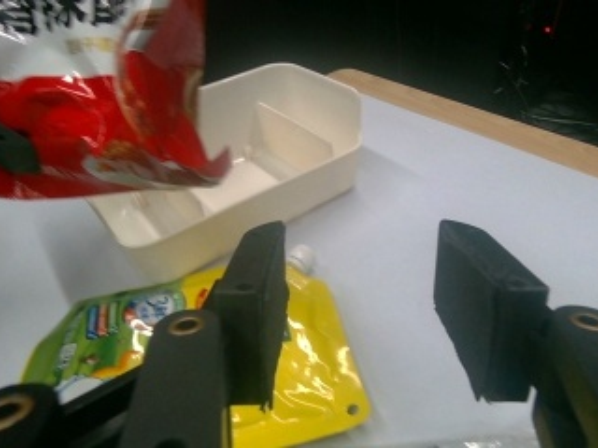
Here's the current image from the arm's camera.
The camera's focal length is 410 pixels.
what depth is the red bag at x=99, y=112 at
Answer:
180mm from the camera.
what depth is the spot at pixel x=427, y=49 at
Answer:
1510mm from the camera.
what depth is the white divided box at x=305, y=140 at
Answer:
391mm from the camera.
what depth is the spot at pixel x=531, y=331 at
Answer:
69mm from the camera.
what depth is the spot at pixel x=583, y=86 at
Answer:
1610mm from the camera.
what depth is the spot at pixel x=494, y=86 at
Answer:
1546mm from the camera.
